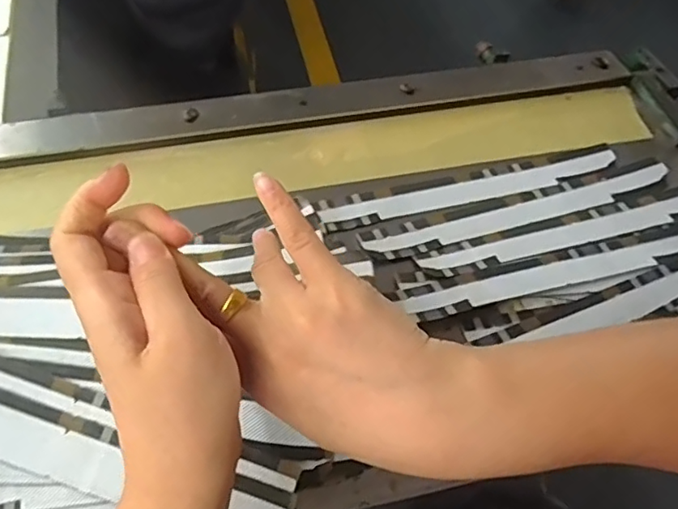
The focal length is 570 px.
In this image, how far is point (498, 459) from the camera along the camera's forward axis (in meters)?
0.234

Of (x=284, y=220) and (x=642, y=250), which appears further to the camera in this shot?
(x=642, y=250)

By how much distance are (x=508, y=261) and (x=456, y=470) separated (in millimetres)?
215

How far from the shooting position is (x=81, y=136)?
1.351 feet

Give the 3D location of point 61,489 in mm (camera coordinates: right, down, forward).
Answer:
(-149, 127, 292)

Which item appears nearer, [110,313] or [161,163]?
[110,313]

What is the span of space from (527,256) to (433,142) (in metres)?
0.121

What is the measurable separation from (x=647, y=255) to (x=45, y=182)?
0.440 meters

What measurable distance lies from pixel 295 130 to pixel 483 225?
0.530 feet

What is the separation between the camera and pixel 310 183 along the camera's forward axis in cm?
43.7

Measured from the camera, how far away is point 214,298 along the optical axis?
23.6cm

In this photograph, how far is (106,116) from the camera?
42.7cm

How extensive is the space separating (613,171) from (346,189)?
214mm

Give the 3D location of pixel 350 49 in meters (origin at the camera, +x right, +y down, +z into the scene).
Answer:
(0.036, -0.745, 2.112)

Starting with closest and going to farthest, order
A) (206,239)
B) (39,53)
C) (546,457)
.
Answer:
(546,457) → (206,239) → (39,53)

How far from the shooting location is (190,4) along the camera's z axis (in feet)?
3.284

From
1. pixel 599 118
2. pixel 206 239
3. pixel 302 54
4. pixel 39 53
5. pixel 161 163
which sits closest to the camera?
pixel 206 239

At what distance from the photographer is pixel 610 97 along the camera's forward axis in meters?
0.529

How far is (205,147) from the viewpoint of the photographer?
44.2 centimetres

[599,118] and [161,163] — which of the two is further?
[599,118]

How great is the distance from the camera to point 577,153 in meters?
0.490

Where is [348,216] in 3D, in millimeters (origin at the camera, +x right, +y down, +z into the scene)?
(6, -28, 427)

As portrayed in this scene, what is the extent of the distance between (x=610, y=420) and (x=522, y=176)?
0.258 meters
